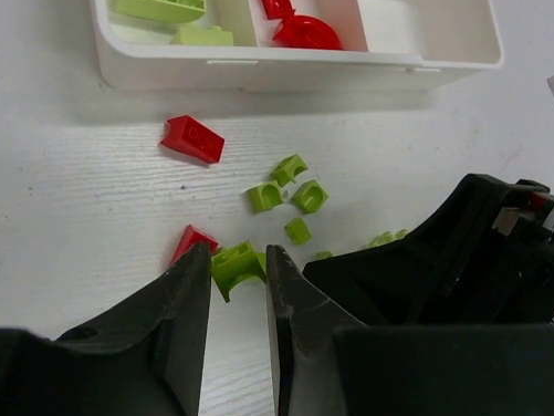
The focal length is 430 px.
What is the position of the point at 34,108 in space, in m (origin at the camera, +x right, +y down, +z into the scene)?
(-0.127, -0.052, 0.221)

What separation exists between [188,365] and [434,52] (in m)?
0.360

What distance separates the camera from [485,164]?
403 millimetres

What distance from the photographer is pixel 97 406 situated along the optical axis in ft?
0.170

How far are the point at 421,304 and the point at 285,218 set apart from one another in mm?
124

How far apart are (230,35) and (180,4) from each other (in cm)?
3.2

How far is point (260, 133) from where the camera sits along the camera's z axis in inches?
11.33

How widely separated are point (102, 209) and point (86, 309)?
53 mm

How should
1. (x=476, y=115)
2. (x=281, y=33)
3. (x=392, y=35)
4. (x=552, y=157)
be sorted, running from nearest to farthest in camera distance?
(x=281, y=33) < (x=392, y=35) < (x=476, y=115) < (x=552, y=157)

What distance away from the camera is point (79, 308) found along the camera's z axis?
0.218m

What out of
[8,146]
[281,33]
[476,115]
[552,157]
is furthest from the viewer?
[552,157]

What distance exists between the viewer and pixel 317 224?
30.0 cm

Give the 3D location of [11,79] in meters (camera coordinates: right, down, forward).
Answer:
(-0.138, -0.067, 0.218)

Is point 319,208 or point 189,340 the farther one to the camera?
point 319,208

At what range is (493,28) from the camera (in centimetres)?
33.5

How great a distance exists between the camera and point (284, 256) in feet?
0.429

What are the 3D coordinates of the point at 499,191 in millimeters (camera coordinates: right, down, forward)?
(85, -6, 168)

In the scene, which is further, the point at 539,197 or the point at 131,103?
the point at 131,103

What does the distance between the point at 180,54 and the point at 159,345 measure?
0.160m

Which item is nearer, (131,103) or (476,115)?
(131,103)

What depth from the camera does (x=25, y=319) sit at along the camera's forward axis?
20.6 cm

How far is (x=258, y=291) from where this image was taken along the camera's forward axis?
10.64 inches

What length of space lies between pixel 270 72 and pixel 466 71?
0.164 meters
